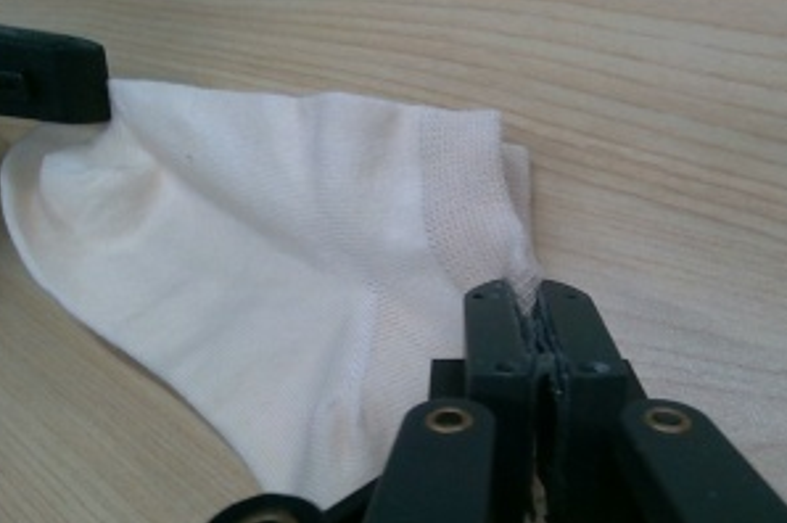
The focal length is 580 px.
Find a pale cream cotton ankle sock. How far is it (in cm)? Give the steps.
Pixel: (262, 231)
Endpoints: (145, 365), (384, 100)
Apparent size = sqrt((384 - 145)^2 + (365 - 100)^2) = 357 px
True size: about 9.3 cm
Distance = focal length * true size / apparent size = 580 * 9.3 / 357 = 15.1 cm
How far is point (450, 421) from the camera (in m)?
0.071
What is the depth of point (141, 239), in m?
0.172
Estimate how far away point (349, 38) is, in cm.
19.2
